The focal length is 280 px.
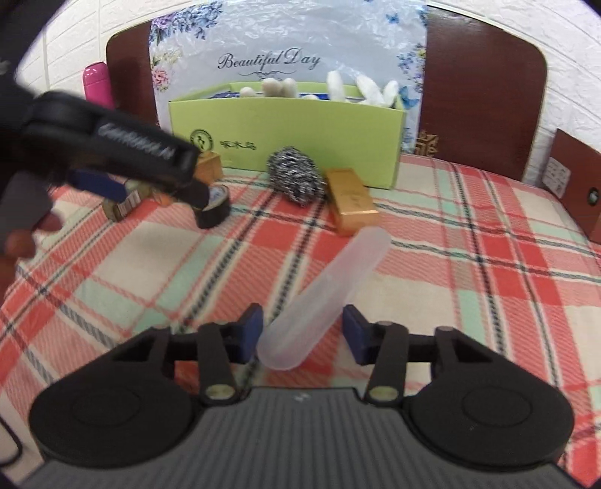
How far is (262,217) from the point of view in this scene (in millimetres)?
247

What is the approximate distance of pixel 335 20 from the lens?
0.308 meters

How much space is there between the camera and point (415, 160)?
1.179 feet

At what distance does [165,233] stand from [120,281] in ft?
0.209

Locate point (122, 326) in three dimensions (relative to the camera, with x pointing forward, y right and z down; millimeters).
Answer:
(150, -118, 55)

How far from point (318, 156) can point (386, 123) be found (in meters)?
0.080

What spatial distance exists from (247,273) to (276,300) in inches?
1.29

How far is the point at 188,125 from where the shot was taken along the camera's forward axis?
302 mm

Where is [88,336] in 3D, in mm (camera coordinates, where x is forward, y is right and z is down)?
(139, -143, 62)

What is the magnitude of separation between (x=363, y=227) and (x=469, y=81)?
1.021 ft

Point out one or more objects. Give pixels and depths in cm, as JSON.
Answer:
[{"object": "frosted plastic tube", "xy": [327, 297], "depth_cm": 14.2}]

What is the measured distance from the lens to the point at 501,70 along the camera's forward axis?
10.77 inches

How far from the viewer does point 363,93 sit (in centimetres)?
34.8

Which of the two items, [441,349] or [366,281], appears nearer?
[441,349]

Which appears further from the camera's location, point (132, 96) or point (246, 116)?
point (132, 96)

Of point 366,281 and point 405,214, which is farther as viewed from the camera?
point 405,214

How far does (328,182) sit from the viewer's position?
0.855ft

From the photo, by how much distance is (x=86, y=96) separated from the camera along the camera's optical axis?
400mm
